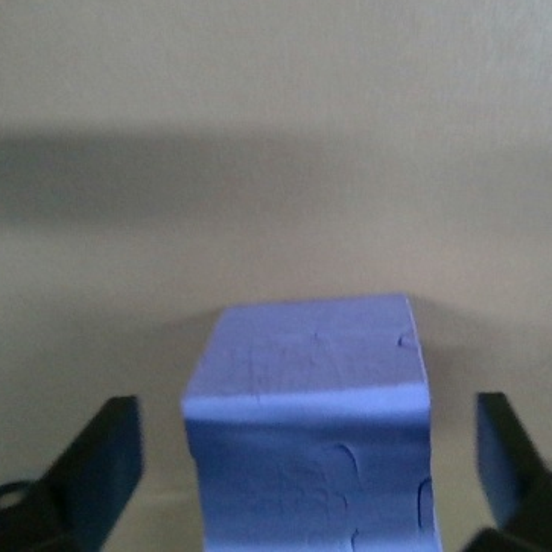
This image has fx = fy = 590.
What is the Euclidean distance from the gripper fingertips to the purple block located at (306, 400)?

1.6 in

